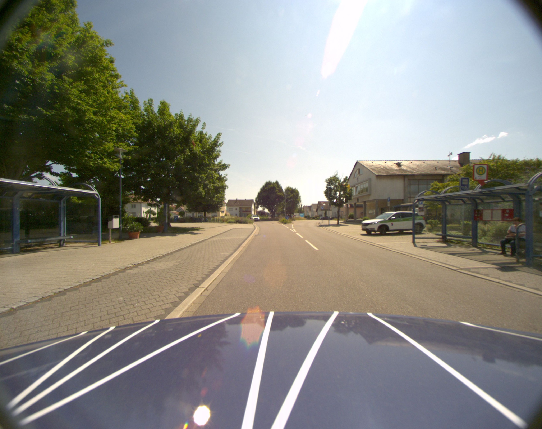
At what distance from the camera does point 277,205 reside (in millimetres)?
53387

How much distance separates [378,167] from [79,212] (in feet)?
121

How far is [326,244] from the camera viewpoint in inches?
396

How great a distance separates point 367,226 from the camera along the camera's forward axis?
13.9 m

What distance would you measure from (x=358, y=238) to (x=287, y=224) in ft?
51.4

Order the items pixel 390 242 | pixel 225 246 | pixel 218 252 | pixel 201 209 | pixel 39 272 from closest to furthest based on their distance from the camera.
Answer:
1. pixel 39 272
2. pixel 218 252
3. pixel 225 246
4. pixel 390 242
5. pixel 201 209

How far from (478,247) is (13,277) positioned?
15.9 metres

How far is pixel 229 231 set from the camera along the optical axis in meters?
17.6

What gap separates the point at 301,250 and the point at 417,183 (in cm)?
2994

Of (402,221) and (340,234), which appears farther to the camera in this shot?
(340,234)

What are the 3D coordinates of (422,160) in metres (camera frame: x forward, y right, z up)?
(34.02, 26.91, 10.00)

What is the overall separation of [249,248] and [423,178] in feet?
104

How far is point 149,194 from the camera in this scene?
14.5 m

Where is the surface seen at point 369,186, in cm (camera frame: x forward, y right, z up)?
(3020, 1549, 474)

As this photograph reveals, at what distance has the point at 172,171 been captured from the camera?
13.6 m

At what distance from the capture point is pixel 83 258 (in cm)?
659

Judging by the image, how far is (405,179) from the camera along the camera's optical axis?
94.1 ft

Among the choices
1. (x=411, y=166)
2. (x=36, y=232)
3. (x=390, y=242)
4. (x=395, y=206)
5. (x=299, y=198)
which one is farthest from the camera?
(x=299, y=198)

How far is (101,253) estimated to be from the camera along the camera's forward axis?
7360 mm

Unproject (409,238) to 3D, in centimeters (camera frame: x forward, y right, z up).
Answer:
(1189, 860, -134)

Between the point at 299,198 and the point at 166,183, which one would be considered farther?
the point at 299,198

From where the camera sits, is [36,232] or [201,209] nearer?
[36,232]

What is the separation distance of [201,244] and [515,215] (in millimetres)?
13042
